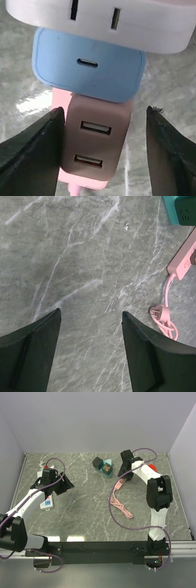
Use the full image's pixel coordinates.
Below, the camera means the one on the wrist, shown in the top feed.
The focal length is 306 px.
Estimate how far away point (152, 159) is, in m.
0.122
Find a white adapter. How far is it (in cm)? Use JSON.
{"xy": [101, 0], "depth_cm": 9.3}
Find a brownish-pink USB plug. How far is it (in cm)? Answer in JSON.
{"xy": [94, 142], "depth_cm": 12.9}
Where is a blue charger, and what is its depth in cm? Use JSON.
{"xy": [88, 64], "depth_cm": 11.8}
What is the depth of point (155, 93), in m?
0.195
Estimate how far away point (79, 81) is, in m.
0.119
